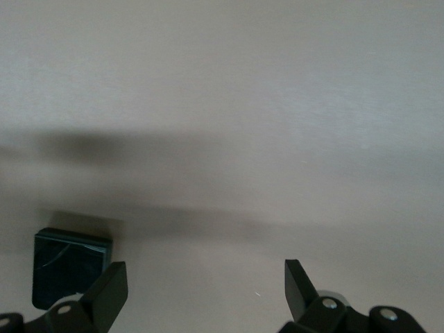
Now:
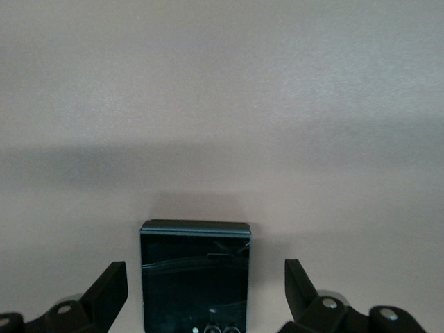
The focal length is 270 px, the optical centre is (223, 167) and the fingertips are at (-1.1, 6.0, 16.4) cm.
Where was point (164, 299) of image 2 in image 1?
[47, 283]
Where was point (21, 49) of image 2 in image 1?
out of view
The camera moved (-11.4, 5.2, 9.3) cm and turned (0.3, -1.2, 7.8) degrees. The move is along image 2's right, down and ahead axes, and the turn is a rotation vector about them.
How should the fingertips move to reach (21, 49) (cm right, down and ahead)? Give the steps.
In image 1: out of view, so can't triangulate
Estimated depth ≈ 16.8 cm
Right of the camera ≈ -12.8 cm
Down from the camera ≈ -7.5 cm
From the fingertips = (right, down, depth) - fingertips = (-12.8, -7.5, 16.8) - (-1.1, 6.0, 16.4) = (-11.7, -13.5, 0.4) cm
Between the fingers? no
